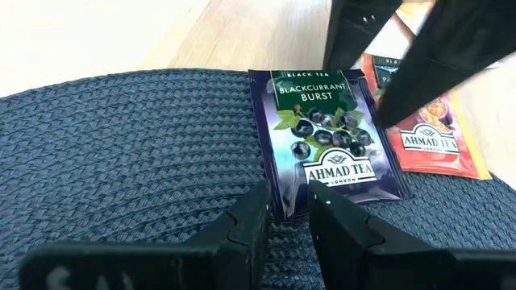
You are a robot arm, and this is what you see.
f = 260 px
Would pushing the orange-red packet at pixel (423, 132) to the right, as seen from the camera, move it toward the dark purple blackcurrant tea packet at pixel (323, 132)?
no
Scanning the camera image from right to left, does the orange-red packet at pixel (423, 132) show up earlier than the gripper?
yes
